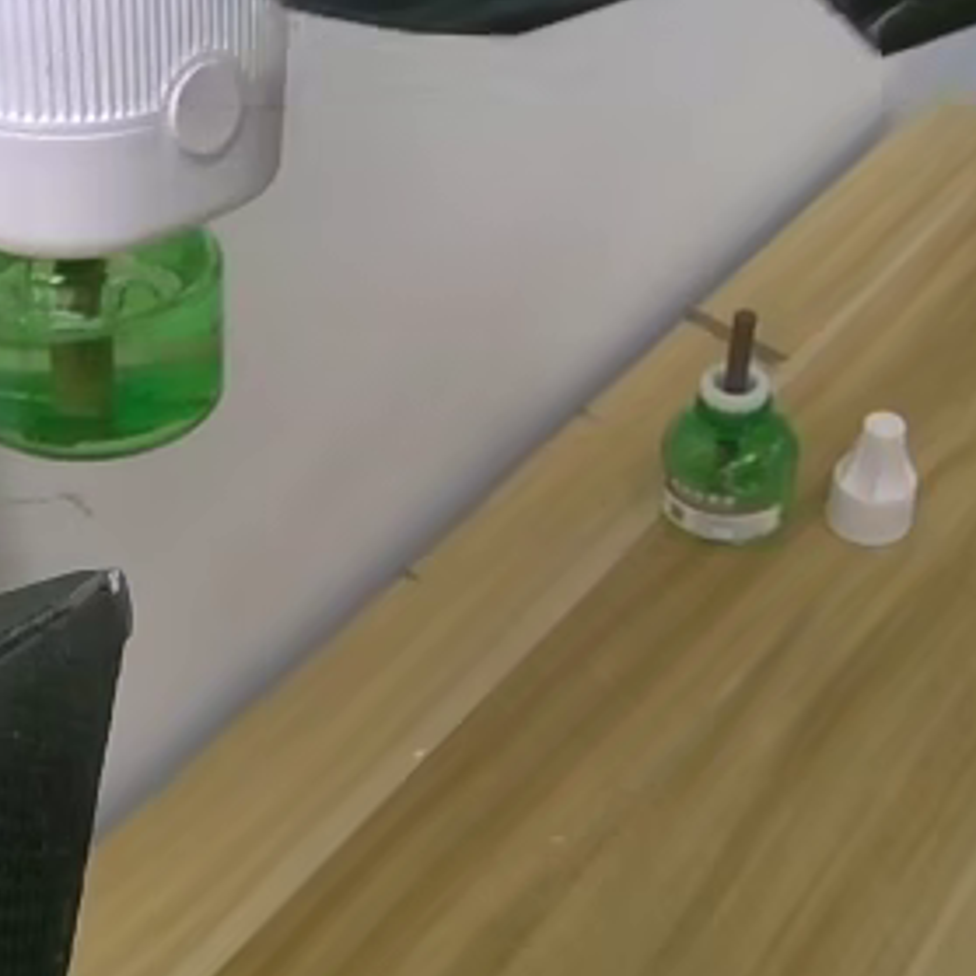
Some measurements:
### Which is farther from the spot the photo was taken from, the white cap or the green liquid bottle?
the white cap

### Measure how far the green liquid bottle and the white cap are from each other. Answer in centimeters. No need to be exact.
29 cm

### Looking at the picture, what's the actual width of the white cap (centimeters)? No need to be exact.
3 cm

